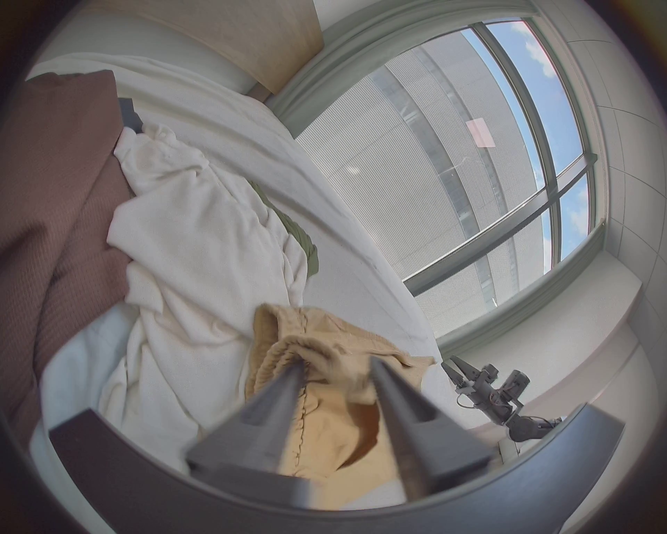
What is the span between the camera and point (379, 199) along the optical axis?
44.29 inches

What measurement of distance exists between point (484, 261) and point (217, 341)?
1660mm

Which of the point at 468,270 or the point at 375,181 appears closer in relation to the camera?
the point at 375,181

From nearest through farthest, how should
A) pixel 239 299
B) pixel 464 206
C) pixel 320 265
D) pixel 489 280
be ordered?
pixel 239 299, pixel 320 265, pixel 464 206, pixel 489 280

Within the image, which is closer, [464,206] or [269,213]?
[269,213]

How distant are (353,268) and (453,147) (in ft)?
3.82

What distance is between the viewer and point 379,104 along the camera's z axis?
827mm

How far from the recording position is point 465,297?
1339mm

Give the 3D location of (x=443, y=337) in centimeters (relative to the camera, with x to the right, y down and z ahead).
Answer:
(108.1, 68.5, 152.3)

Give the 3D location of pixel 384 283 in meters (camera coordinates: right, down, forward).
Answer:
(0.194, 0.060, 0.670)

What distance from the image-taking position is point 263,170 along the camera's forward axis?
322mm

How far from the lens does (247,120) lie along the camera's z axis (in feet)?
1.34

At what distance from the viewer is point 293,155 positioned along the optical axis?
23.76 inches

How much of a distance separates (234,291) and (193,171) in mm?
130

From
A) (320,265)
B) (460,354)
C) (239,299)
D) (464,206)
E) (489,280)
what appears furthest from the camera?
(460,354)

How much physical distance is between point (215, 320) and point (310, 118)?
1.10m

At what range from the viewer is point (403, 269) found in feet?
4.51

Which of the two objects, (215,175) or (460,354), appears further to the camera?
(460,354)

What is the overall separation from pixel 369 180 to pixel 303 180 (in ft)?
2.30

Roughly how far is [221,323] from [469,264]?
5.029ft

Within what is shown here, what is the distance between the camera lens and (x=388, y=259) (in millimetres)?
1333

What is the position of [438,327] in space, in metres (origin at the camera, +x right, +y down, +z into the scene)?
(1.017, 0.575, 1.526)

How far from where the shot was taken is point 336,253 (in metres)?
0.42
